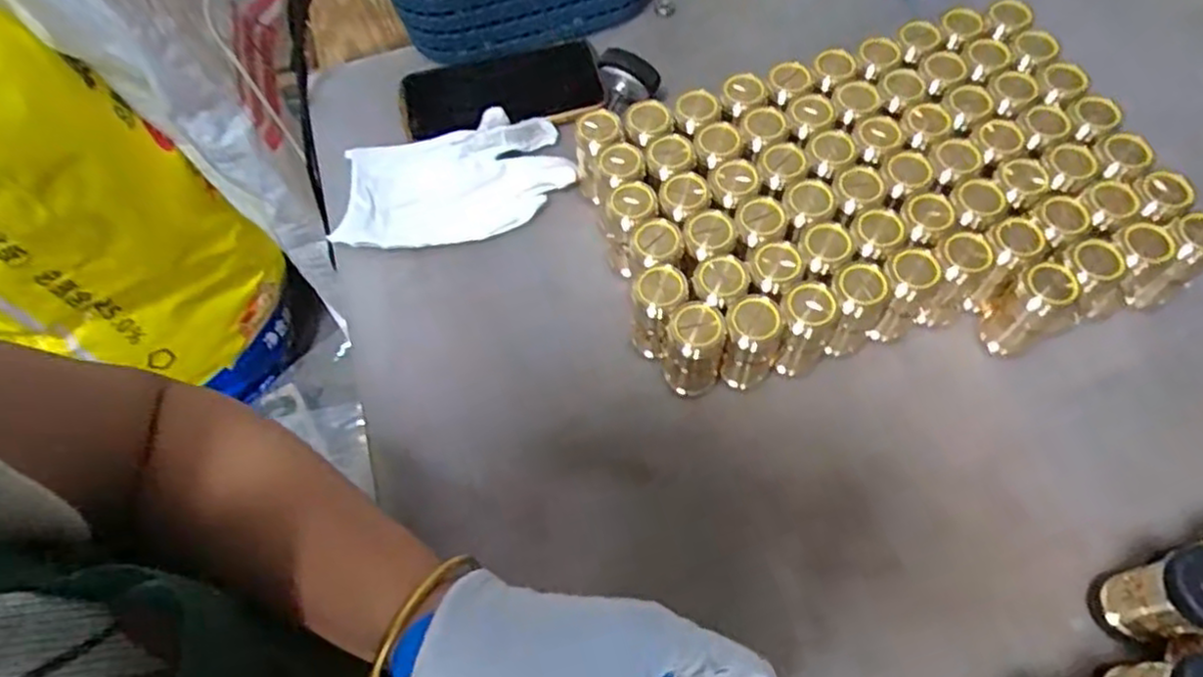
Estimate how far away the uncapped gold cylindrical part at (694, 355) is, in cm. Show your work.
Edge pixels: (699, 301), (689, 397)
Real size ≈ 5.6 cm
Apparent size = √((699 − 689)² + (397 − 301)²) = 97 px
Focal length ≈ 730 px
Distance = focal length × real size / apparent size = 730 × 5.6 / 97 = 42.1 cm
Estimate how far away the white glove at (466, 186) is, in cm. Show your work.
Edge pixels: (328, 240), (576, 165)
Real size ≈ 18.3 cm
Apparent size = √((576 − 328)² + (240 − 165)²) = 259 px
Distance = focal length × real size / apparent size = 730 × 18.3 / 259 = 51.6 cm
